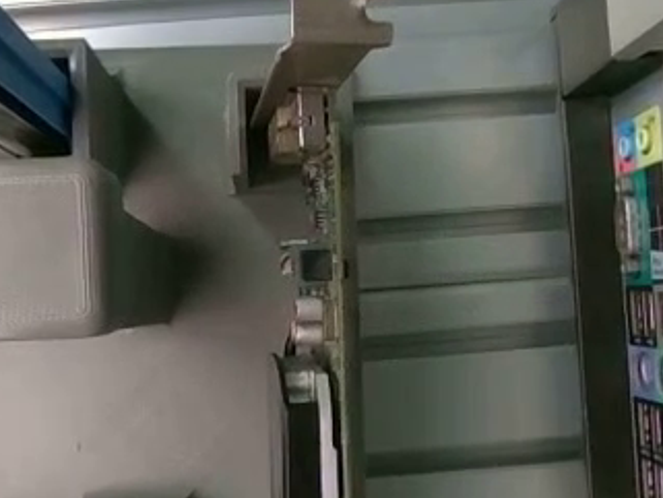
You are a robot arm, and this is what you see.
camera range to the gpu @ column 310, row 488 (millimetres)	191
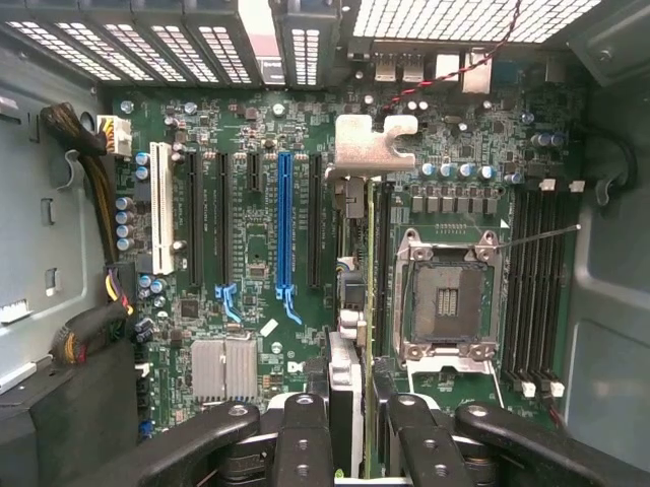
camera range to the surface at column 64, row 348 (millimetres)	211
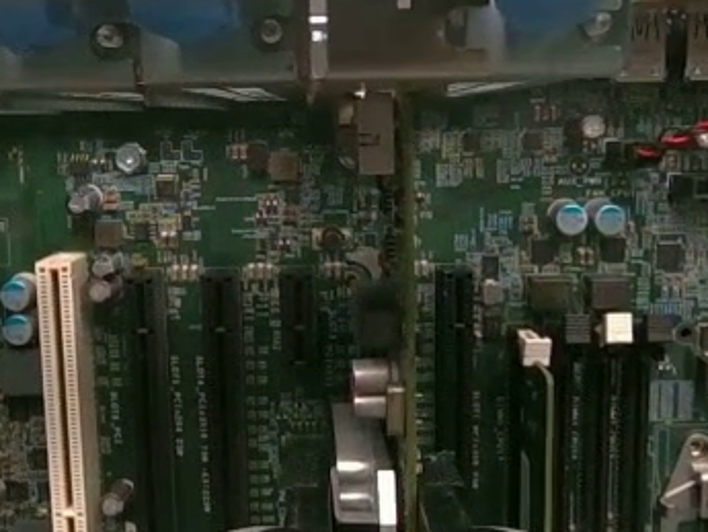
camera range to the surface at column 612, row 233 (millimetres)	206
